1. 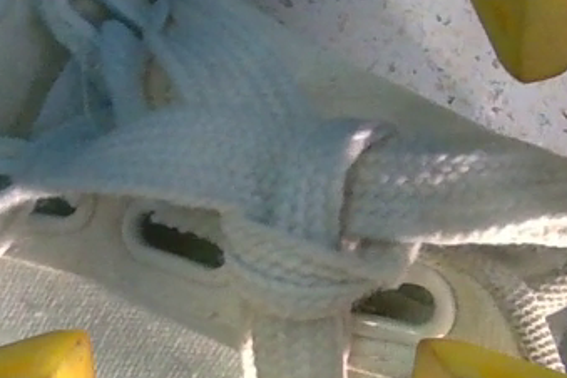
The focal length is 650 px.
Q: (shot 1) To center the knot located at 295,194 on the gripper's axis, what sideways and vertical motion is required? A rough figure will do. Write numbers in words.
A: one centimetre right and three centimetres up
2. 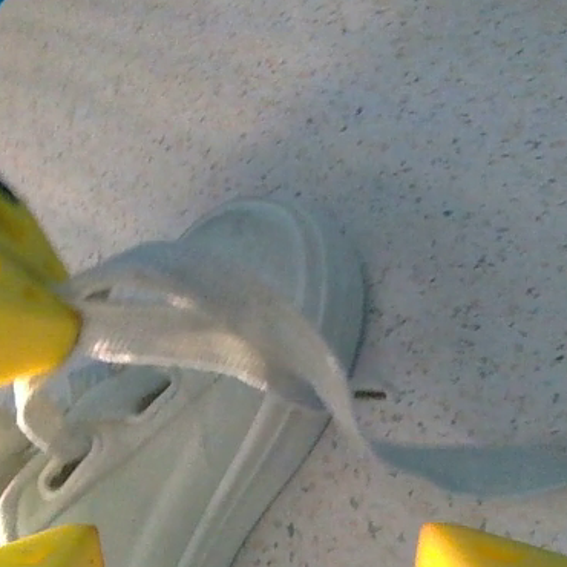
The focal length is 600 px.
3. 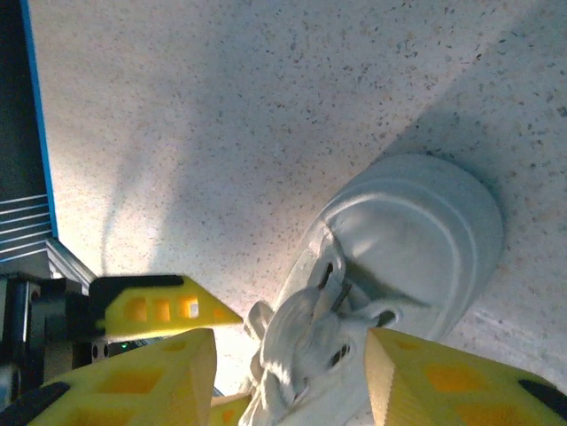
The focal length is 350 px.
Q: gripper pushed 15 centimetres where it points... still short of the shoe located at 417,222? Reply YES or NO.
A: NO
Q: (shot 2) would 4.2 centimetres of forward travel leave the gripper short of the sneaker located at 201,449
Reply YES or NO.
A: YES
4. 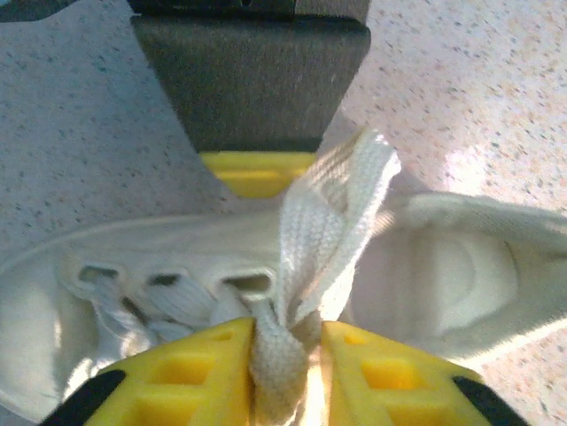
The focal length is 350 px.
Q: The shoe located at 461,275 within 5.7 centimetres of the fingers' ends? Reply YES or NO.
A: NO
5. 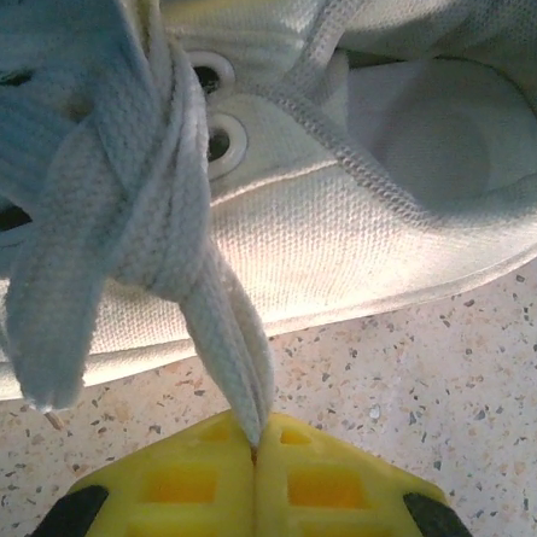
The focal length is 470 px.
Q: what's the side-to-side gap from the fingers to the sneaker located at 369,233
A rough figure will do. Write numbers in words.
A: two centimetres right
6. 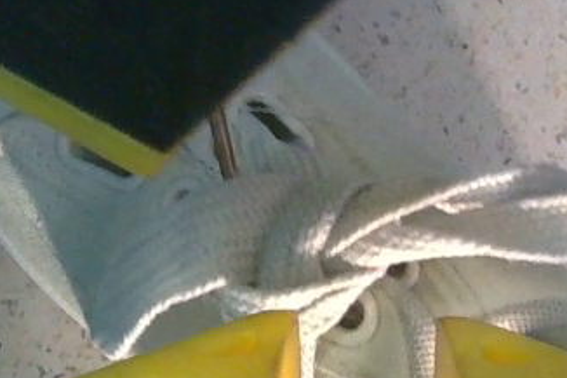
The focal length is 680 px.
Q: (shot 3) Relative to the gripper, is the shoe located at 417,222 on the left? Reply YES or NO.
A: NO
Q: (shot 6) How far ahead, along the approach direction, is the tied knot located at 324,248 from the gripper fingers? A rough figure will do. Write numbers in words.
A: two centimetres
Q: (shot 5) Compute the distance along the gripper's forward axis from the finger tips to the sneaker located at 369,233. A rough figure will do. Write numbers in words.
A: one centimetre
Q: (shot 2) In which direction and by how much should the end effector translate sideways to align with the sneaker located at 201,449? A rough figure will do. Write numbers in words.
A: two centimetres left
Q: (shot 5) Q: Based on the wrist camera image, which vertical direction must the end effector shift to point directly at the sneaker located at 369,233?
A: up
